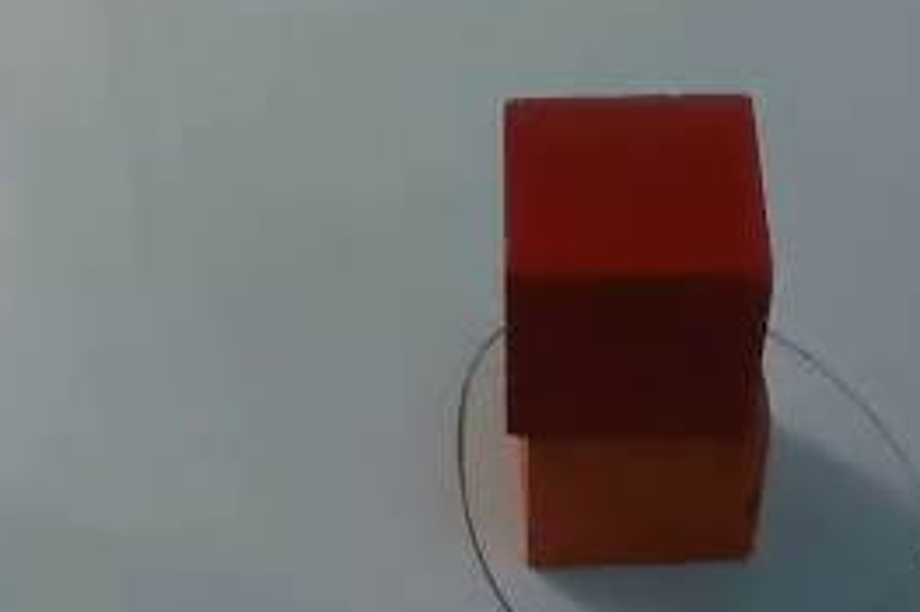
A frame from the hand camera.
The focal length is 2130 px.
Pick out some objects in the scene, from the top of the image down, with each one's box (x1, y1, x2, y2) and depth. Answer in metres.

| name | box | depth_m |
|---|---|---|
| red cube | [504, 94, 773, 437] | 0.400 |
| orange cube | [521, 381, 770, 570] | 0.454 |

